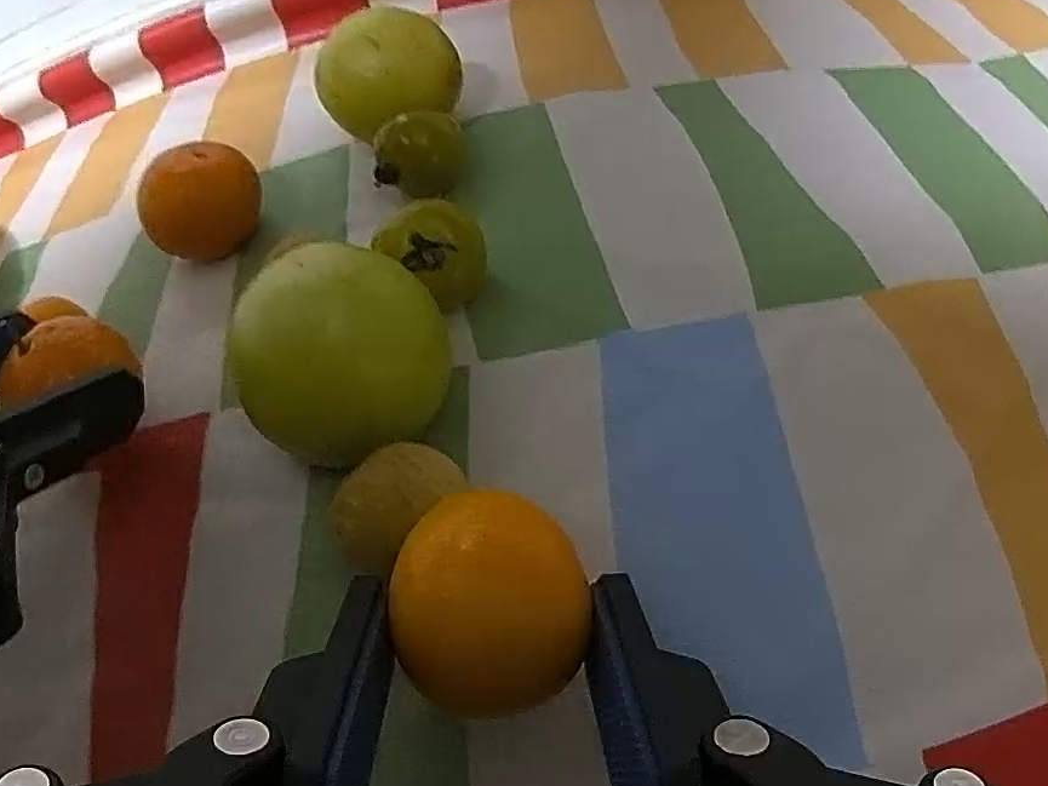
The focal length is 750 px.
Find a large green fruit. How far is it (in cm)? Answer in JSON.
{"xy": [339, 346], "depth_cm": 14.6}
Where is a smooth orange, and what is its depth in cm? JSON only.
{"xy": [487, 581], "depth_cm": 10.7}
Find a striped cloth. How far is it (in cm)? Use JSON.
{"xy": [904, 320], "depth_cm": 16.7}
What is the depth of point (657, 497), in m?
0.15
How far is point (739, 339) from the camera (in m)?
0.17
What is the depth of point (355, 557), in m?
0.14
